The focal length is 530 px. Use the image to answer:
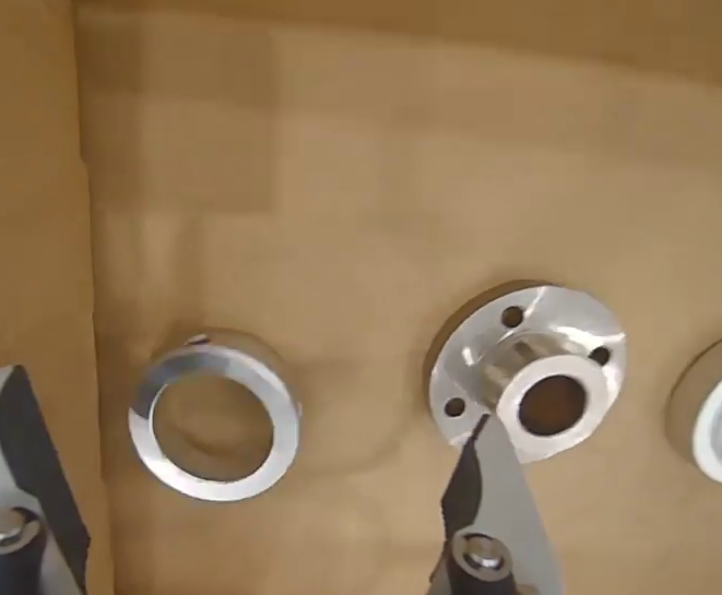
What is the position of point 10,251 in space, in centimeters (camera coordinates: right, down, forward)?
(-7.5, -1.2, 10.5)

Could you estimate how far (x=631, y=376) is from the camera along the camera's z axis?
0.565 ft

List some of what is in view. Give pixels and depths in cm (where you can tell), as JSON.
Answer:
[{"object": "flanged hub", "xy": [490, 344], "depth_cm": 15.4}, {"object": "plain ring", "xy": [214, 479]}]

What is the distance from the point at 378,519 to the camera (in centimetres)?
17.1

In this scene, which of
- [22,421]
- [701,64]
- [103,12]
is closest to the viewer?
[22,421]

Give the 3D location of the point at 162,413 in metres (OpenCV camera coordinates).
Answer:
(-0.058, 0.033, 0.146)

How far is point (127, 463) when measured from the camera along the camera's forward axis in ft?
0.495

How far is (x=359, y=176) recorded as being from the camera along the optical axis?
14.4 cm

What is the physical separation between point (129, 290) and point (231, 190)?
0.039 m

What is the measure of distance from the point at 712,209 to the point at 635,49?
0.167 feet

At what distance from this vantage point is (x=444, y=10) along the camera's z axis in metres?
0.128

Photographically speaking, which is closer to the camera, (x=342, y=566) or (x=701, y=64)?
(x=701, y=64)

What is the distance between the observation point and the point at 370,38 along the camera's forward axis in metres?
0.137

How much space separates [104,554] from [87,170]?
12.0 cm

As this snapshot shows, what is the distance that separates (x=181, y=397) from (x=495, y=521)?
0.312ft

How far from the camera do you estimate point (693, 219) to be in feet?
0.535

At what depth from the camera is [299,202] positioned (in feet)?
0.470

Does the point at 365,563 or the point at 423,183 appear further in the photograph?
the point at 365,563
